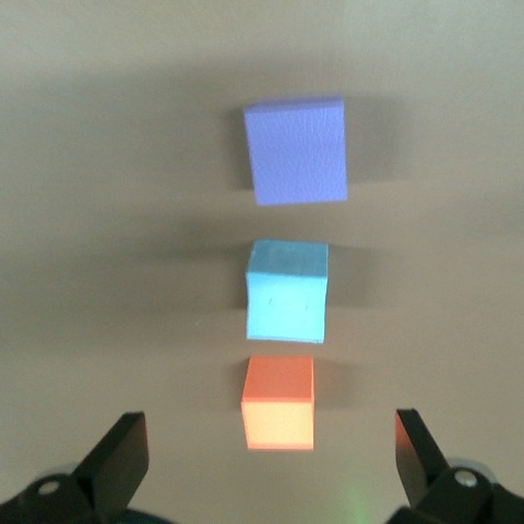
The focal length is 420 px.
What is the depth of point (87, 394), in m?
0.461
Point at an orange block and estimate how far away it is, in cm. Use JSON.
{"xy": [278, 402], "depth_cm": 37.1}
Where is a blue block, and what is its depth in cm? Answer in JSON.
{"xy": [287, 290], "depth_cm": 31.7}
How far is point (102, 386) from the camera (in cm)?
45.3
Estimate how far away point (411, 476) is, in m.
0.128
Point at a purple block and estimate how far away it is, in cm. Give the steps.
Location: (297, 150)
Edges: (249, 154), (345, 148)
Size in the image = sqrt((345 - 249)**2 + (154 - 148)**2) = 96 px
True size ~ 6.0 cm
Distance = focal length * true size / size in the image = 420 * 6.0 / 96 = 26.2 cm
